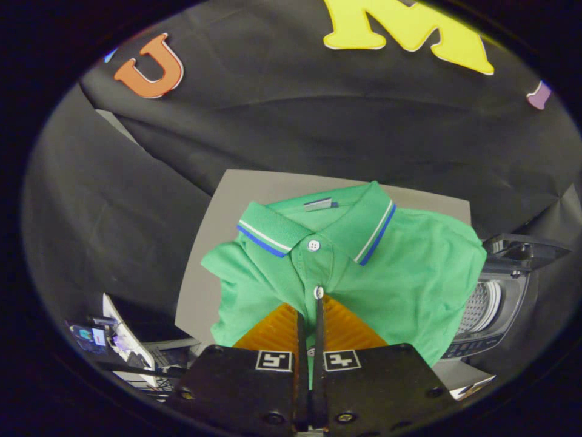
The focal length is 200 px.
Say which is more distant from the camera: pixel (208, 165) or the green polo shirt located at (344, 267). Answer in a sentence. That would be pixel (208, 165).
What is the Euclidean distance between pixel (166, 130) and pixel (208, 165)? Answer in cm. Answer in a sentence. They're about 34.0 centimetres apart.
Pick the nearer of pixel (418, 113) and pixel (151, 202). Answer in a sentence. Pixel (418, 113) is the nearer one.
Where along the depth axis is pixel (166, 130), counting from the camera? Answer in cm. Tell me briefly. Approximately 64.5 centimetres.
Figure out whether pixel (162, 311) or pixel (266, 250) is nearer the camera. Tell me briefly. Pixel (266, 250).
